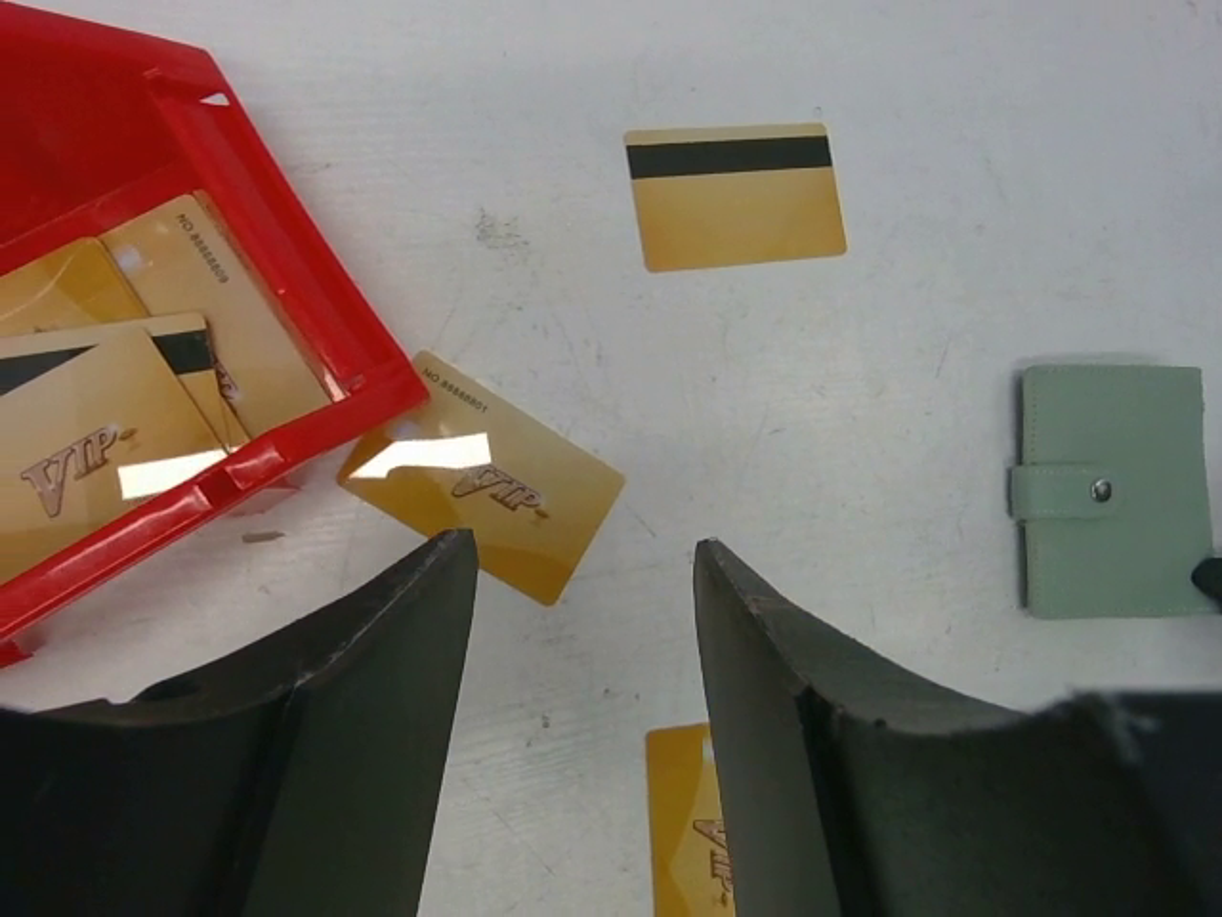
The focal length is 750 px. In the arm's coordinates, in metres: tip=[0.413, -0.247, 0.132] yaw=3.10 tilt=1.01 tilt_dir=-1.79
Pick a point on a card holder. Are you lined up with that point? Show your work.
Card holder: pixel (1110, 491)
Where the gripper would land if it went straight down: (506, 547)
Offset right in the image: about 0.247 m
Offset up in the image: about 0.026 m
Image right, in the arm's axes = (cos(yaw), sin(yaw)) = (cos(3.10), sin(3.10)) = (-0.999, 0.042)
Image up, in the arm's axes = (-sin(yaw), cos(yaw)) = (-0.042, -0.999)
Move = offset right * image right + offset up * image up = 0.247 * (-0.999, 0.042) + 0.026 * (-0.042, -0.999) = (-0.248, -0.016) m
New position = tip + move = (0.413, -0.247) + (-0.248, -0.016) = (0.165, -0.263) m
Distance to move = sqrt((-0.248)^2 + (-0.016)^2) = 0.249 m
Lined up (within 0.02 m)? 0.249 >= 0.02, so no
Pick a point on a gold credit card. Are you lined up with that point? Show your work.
Gold credit card: pixel (728, 195)
Where the gripper would land if it went straight down: (506, 547)
Offset right in the image: about 0.080 m
Offset up in the image: about 0.134 m
Image right, in the arm's axes = (cos(yaw), sin(yaw)) = (cos(3.10), sin(3.10)) = (-0.999, 0.042)
Image up, in the arm's axes = (-sin(yaw), cos(yaw)) = (-0.042, -0.999)
Move = offset right * image right + offset up * image up = 0.080 * (-0.999, 0.042) + 0.134 * (-0.042, -0.999) = (-0.086, -0.131) m
New position = tip + move = (0.413, -0.247) + (-0.086, -0.131) = (0.327, -0.378) m
Distance to move = sqrt((-0.086)^2 + (-0.131)^2) = 0.157 m
Lined up (within 0.02 m)? 0.157 >= 0.02, so no
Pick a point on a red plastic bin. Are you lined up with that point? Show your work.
Red plastic bin: pixel (121, 123)
Where the gripper would land if it went straight down: (506, 547)
Offset right in the image: about -0.115 m
Offset up in the image: about 0.116 m
Image right, in the arm's axes = (cos(yaw), sin(yaw)) = (cos(3.10), sin(3.10)) = (-0.999, 0.042)
Image up, in the arm's axes = (-sin(yaw), cos(yaw)) = (-0.042, -0.999)
Move = offset right * image right + offset up * image up = -0.115 * (-0.999, 0.042) + 0.116 * (-0.042, -0.999) = (0.110, -0.121) m
New position = tip + move = (0.413, -0.247) + (0.110, -0.121) = (0.523, -0.368) m
Distance to move = sqrt(0.110^2 + (-0.121)^2) = 0.164 m
Lined up (within 0.02 m)? 0.164 >= 0.02, so no
